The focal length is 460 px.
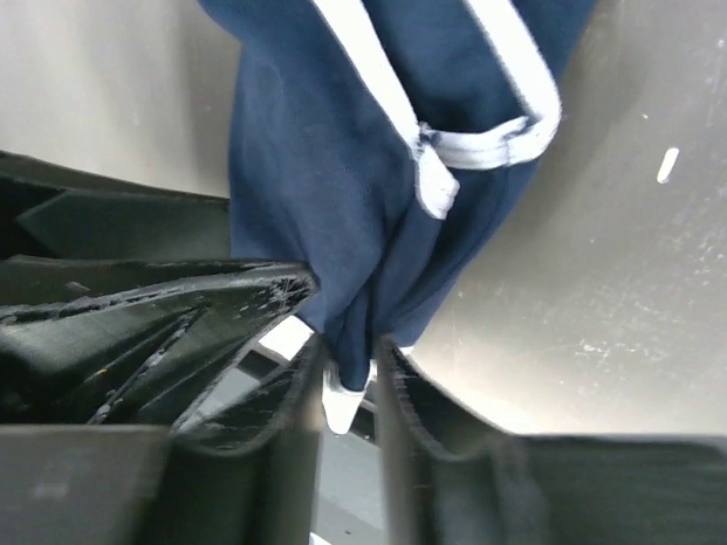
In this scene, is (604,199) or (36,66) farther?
(36,66)

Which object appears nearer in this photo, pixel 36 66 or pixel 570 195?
pixel 570 195

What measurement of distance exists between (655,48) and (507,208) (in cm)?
4.3

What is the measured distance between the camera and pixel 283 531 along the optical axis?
0.206 feet

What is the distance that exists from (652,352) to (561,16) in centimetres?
9.2

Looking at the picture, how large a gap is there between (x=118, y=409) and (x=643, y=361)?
146 mm

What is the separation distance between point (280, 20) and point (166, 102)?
0.249ft

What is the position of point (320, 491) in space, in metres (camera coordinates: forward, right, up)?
(0.256, -0.025, -0.124)

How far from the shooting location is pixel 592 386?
14.3 cm

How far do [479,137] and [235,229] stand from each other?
0.288ft

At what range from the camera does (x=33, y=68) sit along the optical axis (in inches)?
7.37

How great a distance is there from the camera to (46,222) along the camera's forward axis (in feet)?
0.421

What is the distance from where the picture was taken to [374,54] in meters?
0.103

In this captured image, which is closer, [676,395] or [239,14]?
[239,14]

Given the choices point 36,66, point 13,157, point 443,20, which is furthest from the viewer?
point 36,66

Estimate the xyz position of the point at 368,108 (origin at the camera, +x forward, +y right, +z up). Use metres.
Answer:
(0.112, 0.001, 0.040)

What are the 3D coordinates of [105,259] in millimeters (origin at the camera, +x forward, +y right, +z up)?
(144, -81, 4)

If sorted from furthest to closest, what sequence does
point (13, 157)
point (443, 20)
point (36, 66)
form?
point (36, 66) > point (13, 157) > point (443, 20)

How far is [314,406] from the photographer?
0.086 metres

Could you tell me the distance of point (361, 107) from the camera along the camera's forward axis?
0.112 meters

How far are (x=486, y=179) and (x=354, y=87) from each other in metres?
0.038

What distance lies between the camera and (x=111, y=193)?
0.439 ft

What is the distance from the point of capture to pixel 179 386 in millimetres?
130
